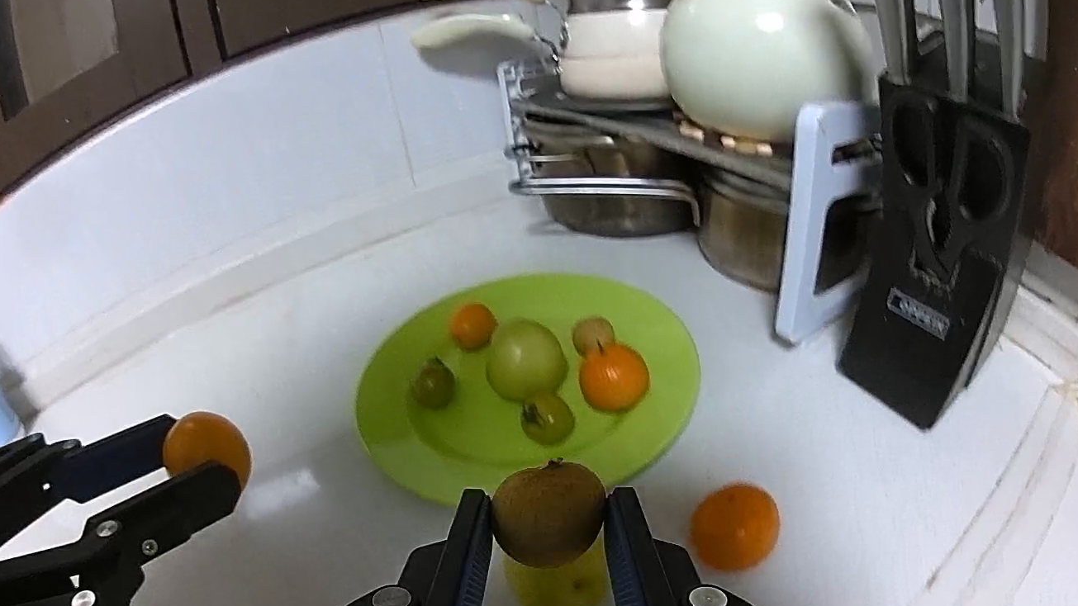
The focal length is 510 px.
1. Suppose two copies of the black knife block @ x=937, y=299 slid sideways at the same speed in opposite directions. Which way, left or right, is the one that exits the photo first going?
right
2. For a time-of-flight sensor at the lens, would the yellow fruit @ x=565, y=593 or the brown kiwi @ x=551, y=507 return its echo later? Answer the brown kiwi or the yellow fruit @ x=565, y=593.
the yellow fruit
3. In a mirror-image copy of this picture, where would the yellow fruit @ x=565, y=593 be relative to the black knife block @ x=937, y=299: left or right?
right
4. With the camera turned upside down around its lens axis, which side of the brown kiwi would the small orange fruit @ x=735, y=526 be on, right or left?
left
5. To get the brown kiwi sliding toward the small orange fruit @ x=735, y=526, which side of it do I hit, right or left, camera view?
left
